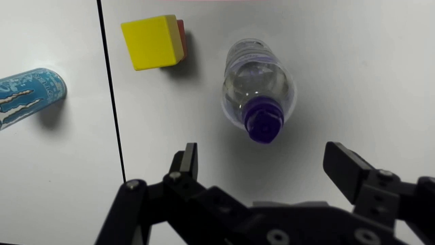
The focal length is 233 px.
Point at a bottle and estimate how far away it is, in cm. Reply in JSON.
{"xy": [256, 81], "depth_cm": 20.9}
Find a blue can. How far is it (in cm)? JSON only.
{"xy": [33, 91], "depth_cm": 36.9}
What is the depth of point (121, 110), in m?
0.45
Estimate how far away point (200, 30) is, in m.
0.38
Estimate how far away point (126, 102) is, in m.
0.44
